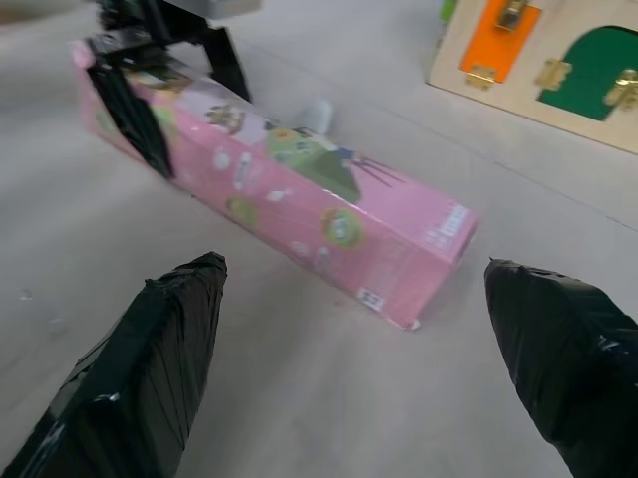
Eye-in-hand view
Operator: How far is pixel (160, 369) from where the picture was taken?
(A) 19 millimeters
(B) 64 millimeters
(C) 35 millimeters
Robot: B
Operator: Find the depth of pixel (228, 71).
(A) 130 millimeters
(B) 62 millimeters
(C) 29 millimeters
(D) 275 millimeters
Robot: D
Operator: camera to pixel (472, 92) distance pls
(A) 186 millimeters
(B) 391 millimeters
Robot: B
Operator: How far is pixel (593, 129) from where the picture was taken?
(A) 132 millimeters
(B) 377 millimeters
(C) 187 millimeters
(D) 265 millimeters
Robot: B
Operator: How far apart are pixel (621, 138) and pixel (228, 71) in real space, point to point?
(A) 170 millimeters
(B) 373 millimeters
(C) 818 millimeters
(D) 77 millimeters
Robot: B
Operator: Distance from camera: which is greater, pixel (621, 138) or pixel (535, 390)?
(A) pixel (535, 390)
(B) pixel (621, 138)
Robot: B
